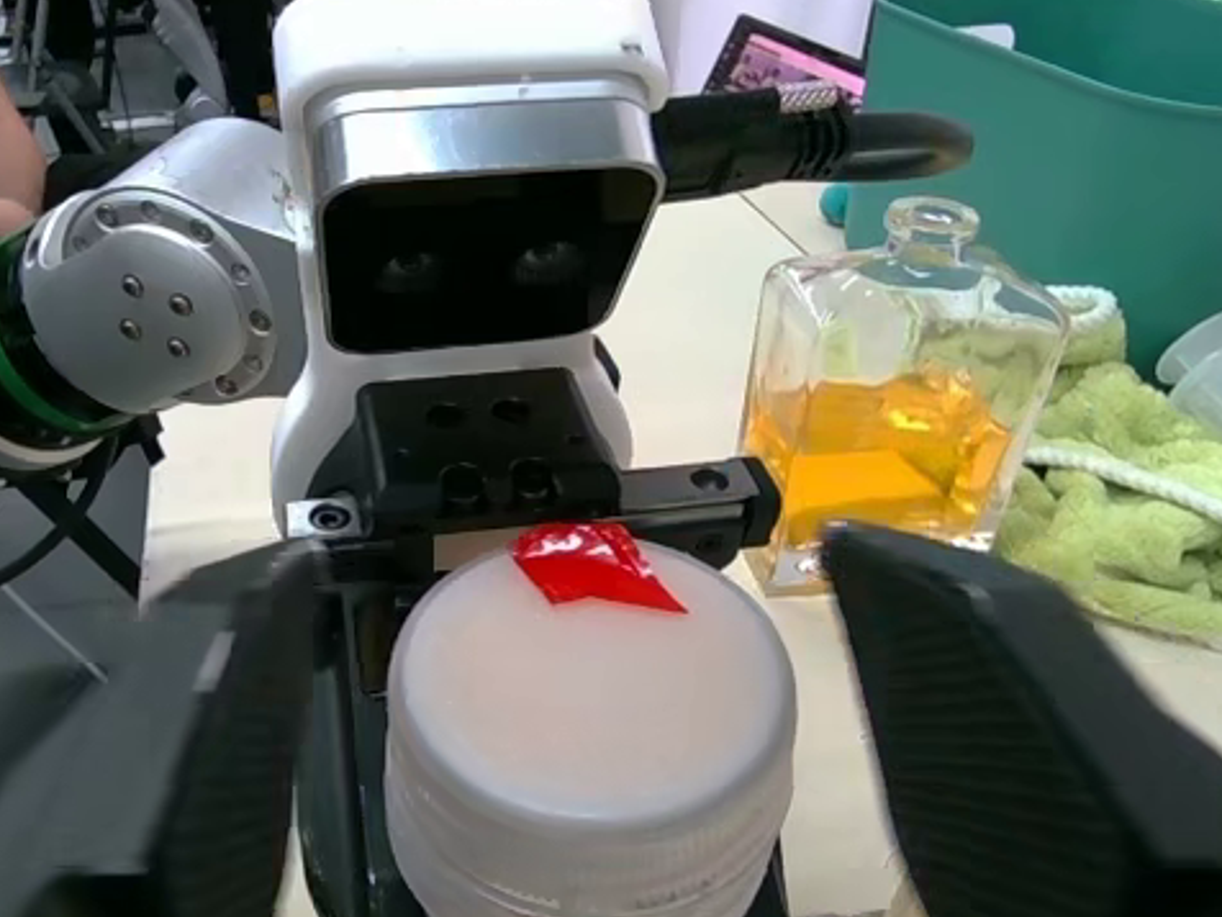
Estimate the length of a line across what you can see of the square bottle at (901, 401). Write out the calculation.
Physical span ≈ 10.0 cm
Opposite edges: (747, 377), (1033, 423)
Apparent span = √((1033 − 747)² + (423 − 377)²) = 290 px
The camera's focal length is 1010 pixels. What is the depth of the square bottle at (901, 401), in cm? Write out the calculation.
Depth = focal length × physical span ÷ apparent span = 1010 × 10.0 ÷ 290 = 34.8 cm
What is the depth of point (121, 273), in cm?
23.0
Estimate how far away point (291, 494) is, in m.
0.17
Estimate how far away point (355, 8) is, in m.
0.12
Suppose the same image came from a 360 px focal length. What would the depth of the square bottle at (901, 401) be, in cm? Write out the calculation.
Depth = focal length × physical span ÷ apparent span = 360 × 10.0 ÷ 290 = 12.4 cm
